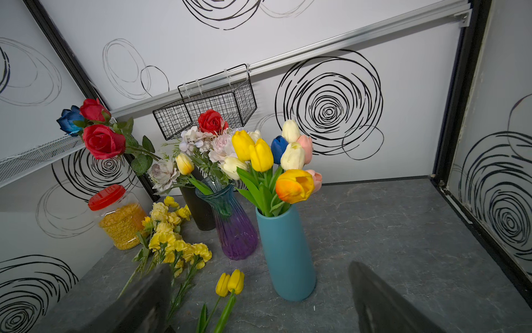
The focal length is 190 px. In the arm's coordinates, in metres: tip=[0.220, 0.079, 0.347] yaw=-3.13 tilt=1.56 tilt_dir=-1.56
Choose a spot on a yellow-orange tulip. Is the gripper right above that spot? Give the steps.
Yellow-orange tulip: pixel (261, 155)
Going straight down, the gripper lands: below the picture
Offset right in the picture ≈ -0.005 m
Offset up in the picture ≈ 0.177 m
Picture right, in the arm's axes = (cos(yaw), sin(yaw)) = (cos(-3.13), sin(-3.13)) = (-1.000, -0.012)
Picture up, in the arm's axes = (-sin(yaw), cos(yaw)) = (0.012, -1.000)
Move = offset right × picture right + offset up × picture up = -0.005 × (-1.000, -0.012) + 0.177 × (0.012, -1.000) = (0.007, -0.177) m
New position = tip + move = (0.220, 0.079) + (0.007, -0.177) = (0.227, -0.098) m
Distance to move = √(0.007² + (-0.177)²) = 0.177 m
Lined up (within 0.02 m)? 0.177 ≥ 0.02, so no
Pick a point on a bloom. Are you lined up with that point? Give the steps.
Bloom: pixel (294, 185)
Going straight down, the gripper lands: below the picture
Offset right in the picture ≈ 0.028 m
Offset up in the picture ≈ 0.084 m
Picture right, in the arm's axes = (cos(yaw), sin(yaw)) = (cos(-3.13), sin(-3.13)) = (-1.000, -0.012)
Picture up, in the arm's axes = (-sin(yaw), cos(yaw)) = (0.012, -1.000)
Move = offset right × picture right + offset up × picture up = 0.028 × (-1.000, -0.012) + 0.084 × (0.012, -1.000) = (-0.027, -0.084) m
New position = tip + move = (0.220, 0.079) + (-0.027, -0.084) = (0.193, -0.005) m
Distance to move = √((-0.027)² + (-0.084)²) = 0.088 m
Lined up (within 0.02 m)? 0.088 ≥ 0.02, so no
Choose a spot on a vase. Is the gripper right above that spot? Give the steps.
Vase: pixel (283, 239)
Going straight down, the gripper lands: below the picture
Offset right in the picture ≈ -0.003 m
Offset up in the picture ≈ 0.172 m
Picture right, in the arm's axes = (cos(yaw), sin(yaw)) = (cos(-3.13), sin(-3.13)) = (-1.000, -0.012)
Picture up, in the arm's axes = (-sin(yaw), cos(yaw)) = (0.012, -1.000)
Move = offset right × picture right + offset up × picture up = -0.003 × (-1.000, -0.012) + 0.172 × (0.012, -1.000) = (0.005, -0.172) m
New position = tip + move = (0.220, 0.079) + (0.005, -0.172) = (0.225, -0.093) m
Distance to move = √(0.005² + (-0.172)²) = 0.172 m
Lined up (within 0.02 m)? 0.172 ≥ 0.02, so no
